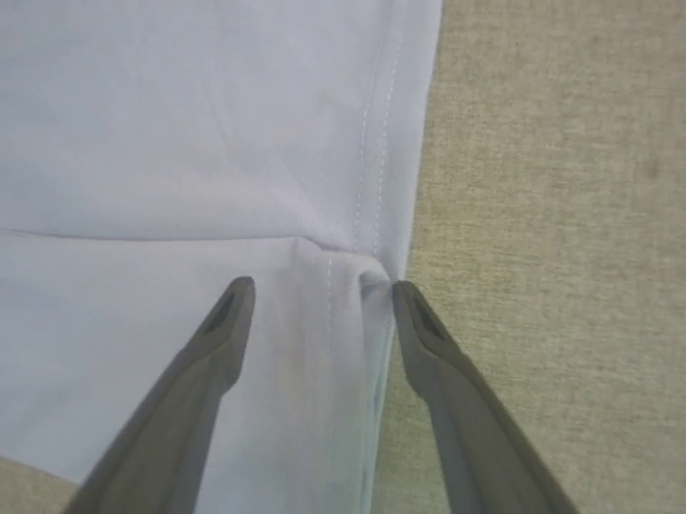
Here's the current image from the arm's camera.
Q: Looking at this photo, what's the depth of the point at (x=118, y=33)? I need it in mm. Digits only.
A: 128
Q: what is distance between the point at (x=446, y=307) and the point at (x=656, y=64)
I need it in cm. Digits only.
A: 9.6
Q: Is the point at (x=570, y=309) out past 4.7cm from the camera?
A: Yes
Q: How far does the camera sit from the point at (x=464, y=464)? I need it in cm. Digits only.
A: 6.6
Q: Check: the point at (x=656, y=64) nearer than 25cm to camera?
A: Yes
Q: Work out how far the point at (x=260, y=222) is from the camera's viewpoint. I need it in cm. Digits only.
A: 12.0
